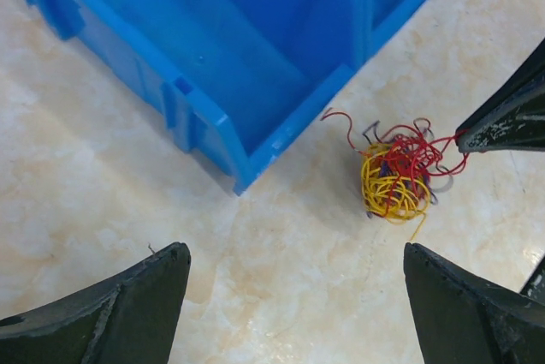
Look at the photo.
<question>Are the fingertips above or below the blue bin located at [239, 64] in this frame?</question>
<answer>below</answer>
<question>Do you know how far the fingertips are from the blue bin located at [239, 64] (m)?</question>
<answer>0.253 m</answer>
